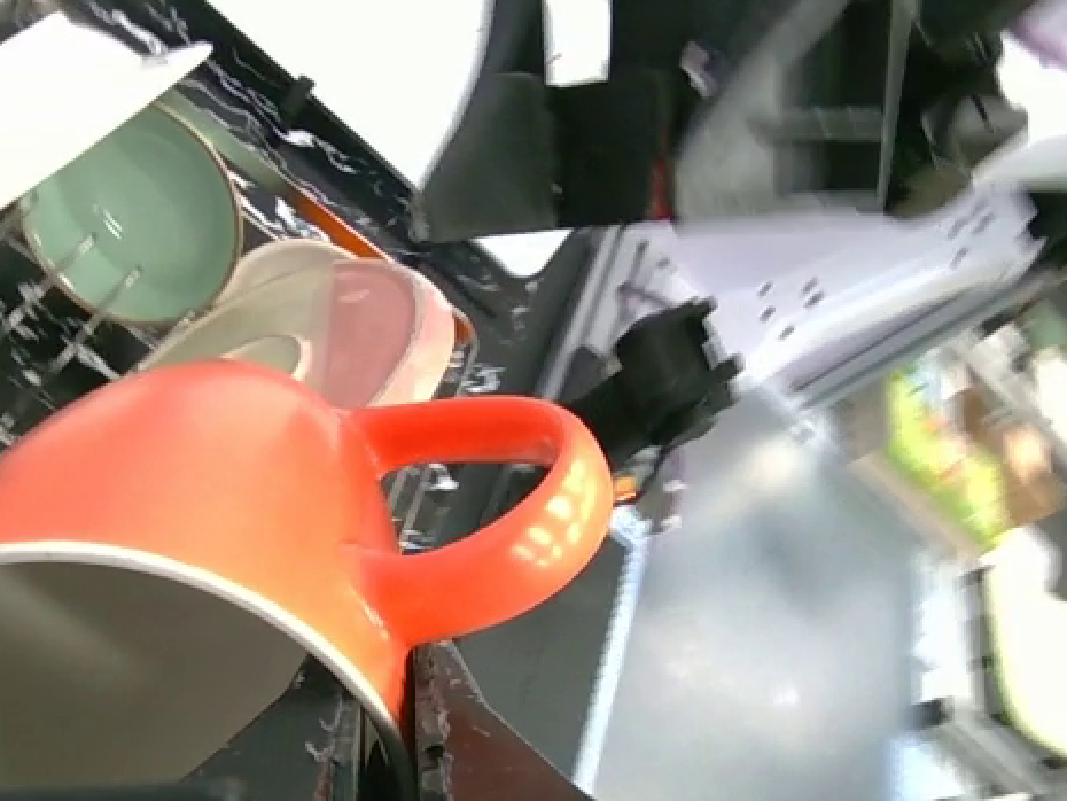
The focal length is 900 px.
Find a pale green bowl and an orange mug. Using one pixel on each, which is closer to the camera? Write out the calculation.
Pale green bowl: at (148, 193), depth ≈ 49.9 cm
Orange mug: at (226, 487), depth ≈ 11.3 cm
Depths: 11.3 < 49.9
Closer: orange mug
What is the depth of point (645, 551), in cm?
72.5
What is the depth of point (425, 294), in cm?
39.6
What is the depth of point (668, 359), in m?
0.62
